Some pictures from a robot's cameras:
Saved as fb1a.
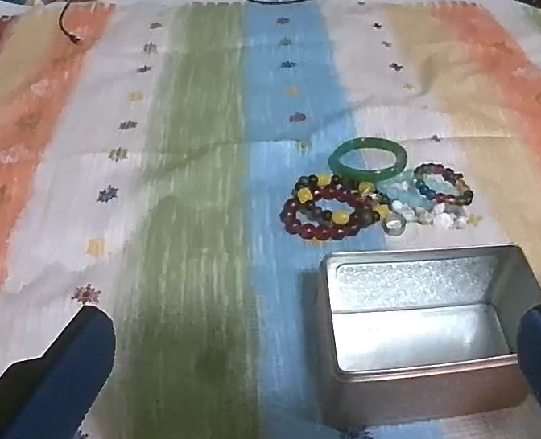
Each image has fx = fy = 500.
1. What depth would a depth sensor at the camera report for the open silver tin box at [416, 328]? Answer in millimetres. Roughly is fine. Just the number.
350
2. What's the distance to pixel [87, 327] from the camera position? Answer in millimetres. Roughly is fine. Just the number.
104
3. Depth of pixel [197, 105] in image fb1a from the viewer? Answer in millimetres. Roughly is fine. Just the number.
556
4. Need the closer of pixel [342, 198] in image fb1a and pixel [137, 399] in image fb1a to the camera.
pixel [137, 399] in image fb1a
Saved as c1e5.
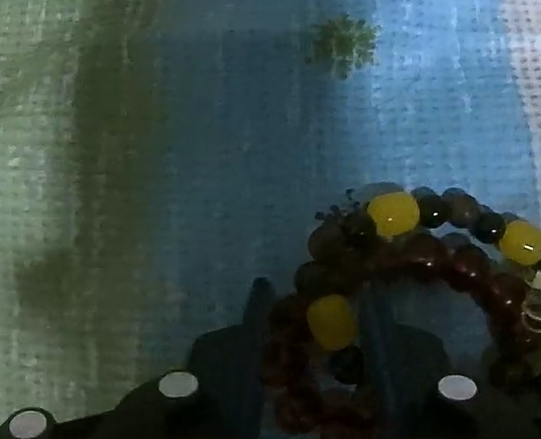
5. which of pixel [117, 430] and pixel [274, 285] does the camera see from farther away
pixel [274, 285]
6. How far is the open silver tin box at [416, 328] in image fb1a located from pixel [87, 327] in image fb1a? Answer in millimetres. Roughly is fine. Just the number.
293
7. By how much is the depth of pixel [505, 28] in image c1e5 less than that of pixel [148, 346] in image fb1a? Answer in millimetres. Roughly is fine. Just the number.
193
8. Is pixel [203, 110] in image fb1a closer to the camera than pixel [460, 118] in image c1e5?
no
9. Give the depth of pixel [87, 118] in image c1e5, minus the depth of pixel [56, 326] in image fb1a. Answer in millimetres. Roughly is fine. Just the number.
-203
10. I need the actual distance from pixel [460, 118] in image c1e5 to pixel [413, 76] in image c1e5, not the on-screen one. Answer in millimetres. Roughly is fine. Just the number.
20
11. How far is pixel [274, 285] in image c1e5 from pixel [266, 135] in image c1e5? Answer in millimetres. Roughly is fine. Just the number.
44
